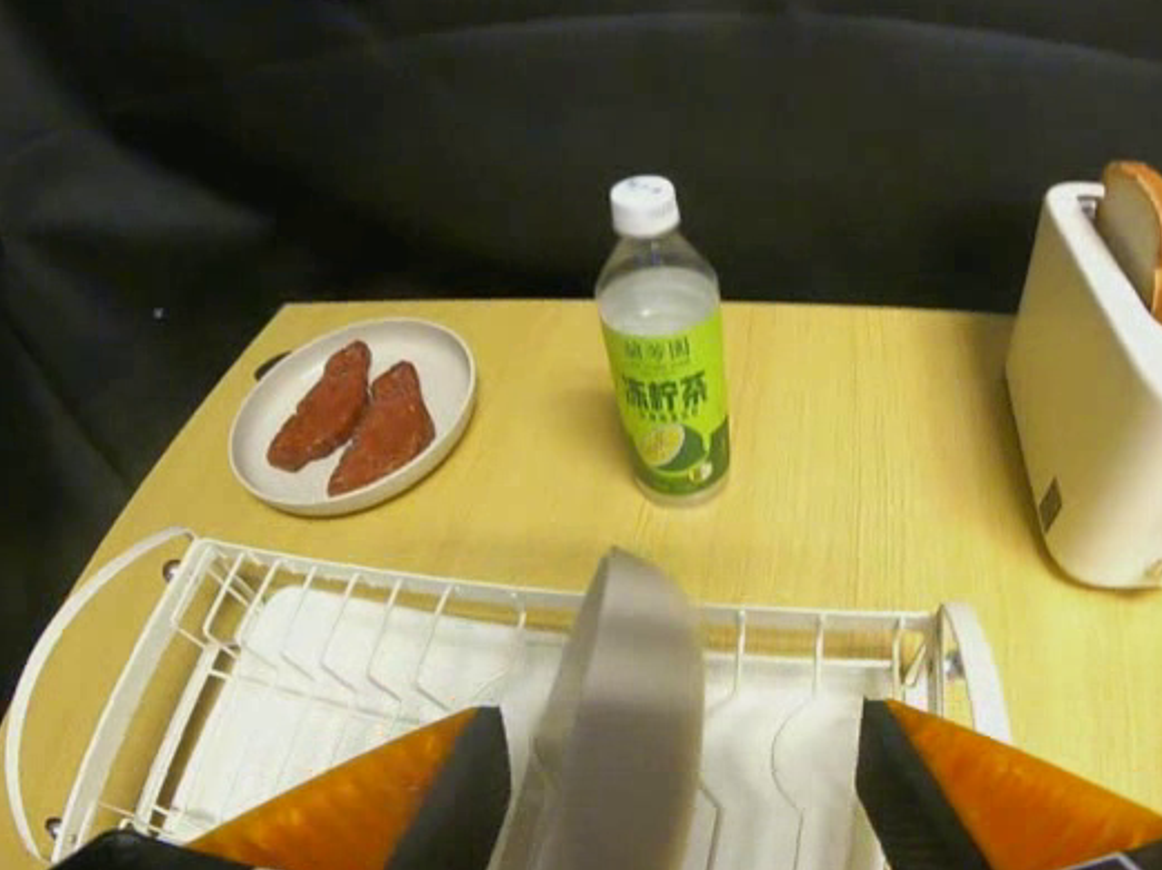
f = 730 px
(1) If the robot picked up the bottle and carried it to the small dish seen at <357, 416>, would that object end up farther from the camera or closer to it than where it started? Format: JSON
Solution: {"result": "farther"}
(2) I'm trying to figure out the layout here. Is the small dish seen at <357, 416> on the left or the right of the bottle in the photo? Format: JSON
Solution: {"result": "left"}
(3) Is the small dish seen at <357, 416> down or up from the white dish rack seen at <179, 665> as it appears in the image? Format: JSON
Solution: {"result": "up"}
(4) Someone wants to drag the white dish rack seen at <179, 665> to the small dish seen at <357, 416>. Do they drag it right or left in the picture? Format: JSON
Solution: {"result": "right"}
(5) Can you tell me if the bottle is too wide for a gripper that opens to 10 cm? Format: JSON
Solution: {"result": false}
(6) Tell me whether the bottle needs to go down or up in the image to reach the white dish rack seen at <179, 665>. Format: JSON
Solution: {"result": "down"}
